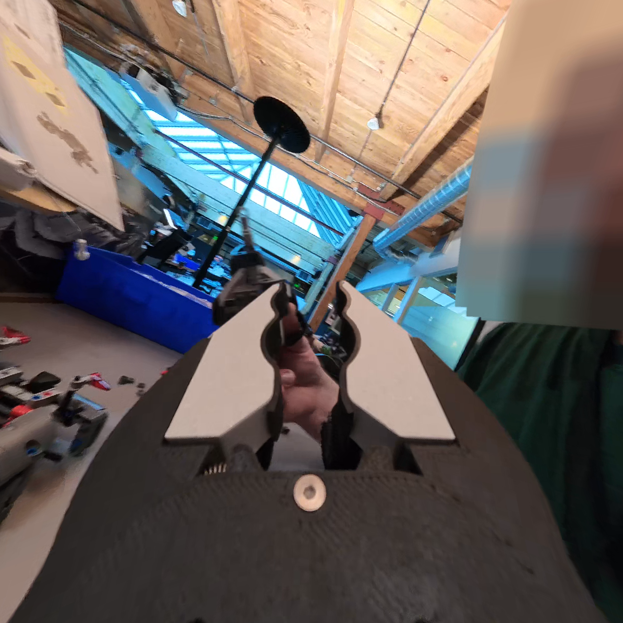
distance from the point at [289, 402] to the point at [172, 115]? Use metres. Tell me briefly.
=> Just about 5.2 m.
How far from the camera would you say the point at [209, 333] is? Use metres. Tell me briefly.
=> Estimated at 0.5 m.
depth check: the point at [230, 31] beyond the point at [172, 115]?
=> nope
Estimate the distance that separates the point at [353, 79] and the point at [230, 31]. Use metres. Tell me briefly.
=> Approximately 1.4 m.
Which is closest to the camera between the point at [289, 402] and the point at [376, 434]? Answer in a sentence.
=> The point at [376, 434] is in front.
